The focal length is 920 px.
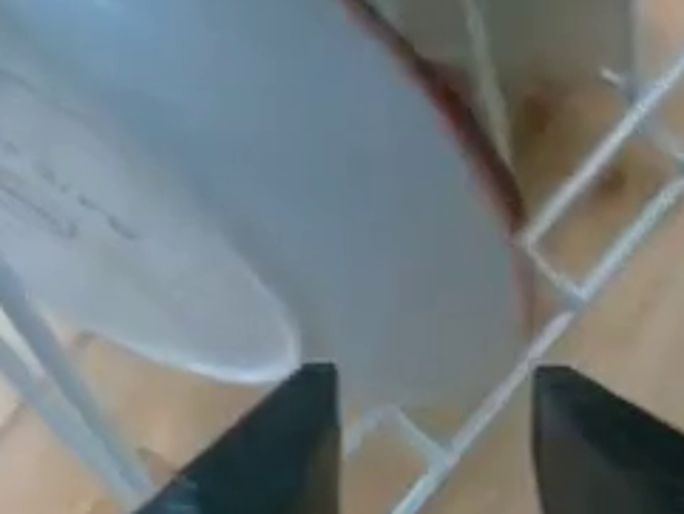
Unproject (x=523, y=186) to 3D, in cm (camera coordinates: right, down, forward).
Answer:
(6.6, -2.6, 33.3)

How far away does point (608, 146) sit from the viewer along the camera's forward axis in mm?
336

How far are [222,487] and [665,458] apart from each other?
0.04 m

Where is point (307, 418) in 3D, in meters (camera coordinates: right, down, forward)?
(-0.003, 0.016, 0.089)

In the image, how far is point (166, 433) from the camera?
30.2 cm

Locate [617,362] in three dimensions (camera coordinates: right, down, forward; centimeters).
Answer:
(8.6, 3.3, 28.7)

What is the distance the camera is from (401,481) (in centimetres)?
27.6

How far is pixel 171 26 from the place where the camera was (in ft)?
0.43

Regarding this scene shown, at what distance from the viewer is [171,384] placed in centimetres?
31.1

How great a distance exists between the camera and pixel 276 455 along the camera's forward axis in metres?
0.08

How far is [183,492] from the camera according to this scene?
0.07 metres

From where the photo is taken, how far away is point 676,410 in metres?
0.27

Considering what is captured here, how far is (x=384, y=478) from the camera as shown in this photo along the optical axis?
27.8 cm
